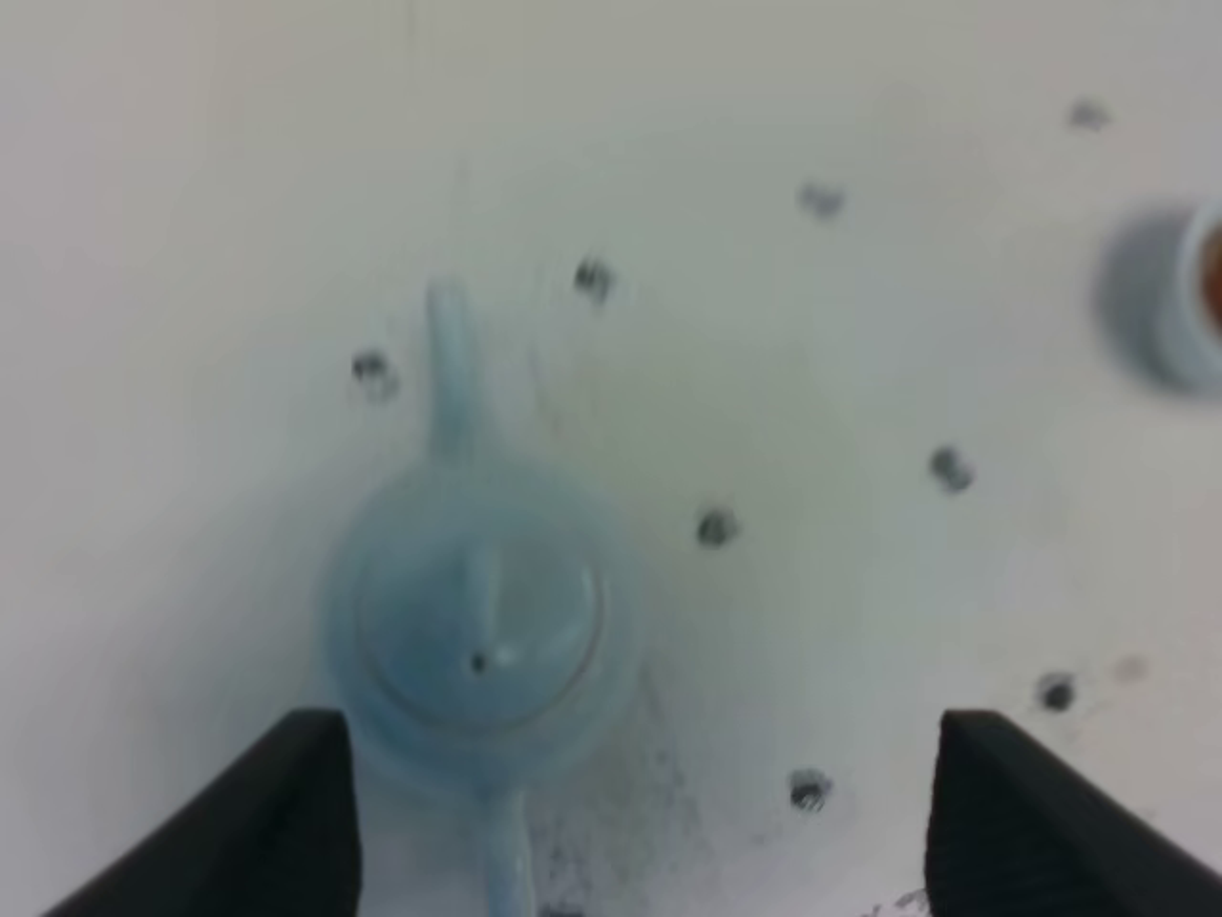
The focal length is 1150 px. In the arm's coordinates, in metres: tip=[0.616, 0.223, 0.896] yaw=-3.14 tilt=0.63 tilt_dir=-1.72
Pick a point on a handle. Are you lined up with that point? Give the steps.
Handle: pixel (503, 831)
Going straight down, the gripper lands at: (562, 736)
Offset right in the picture ~ -0.014 m
Offset up in the picture ~ -0.023 m
Picture right, in the arm's axes = (cos(yaw), sin(yaw)) = (cos(-3.14), sin(-3.14)) = (-1.000, -0.002)
Picture up, in the arm's axes = (-sin(yaw), cos(yaw)) = (0.002, -1.000)
Move = offset right * picture right + offset up * picture up = -0.014 * (-1.000, -0.002) + (-0.023) * (0.002, -1.000) = (0.014, 0.023) m
Target = tip + move = (0.616, 0.223) + (0.014, 0.023) = (0.630, 0.246) m
Distance to move = sqrt(0.014**2 + 0.023**2) = 0.027 m
Lined up (within 0.02 m)? 0.027 >= 0.02, so no
